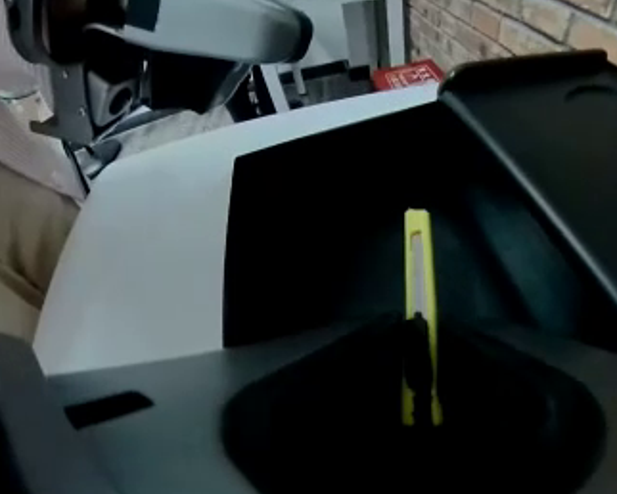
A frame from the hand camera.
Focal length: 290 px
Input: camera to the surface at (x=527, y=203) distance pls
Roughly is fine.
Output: Maybe 9cm.
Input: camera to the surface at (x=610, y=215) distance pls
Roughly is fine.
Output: Maybe 7cm.
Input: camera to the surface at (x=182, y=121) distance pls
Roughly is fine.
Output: Maybe 212cm.
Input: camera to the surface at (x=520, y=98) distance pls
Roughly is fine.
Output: Maybe 11cm.
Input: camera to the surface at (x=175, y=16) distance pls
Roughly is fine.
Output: Maybe 9cm.
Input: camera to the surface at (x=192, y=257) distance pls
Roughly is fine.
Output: Maybe 24cm.
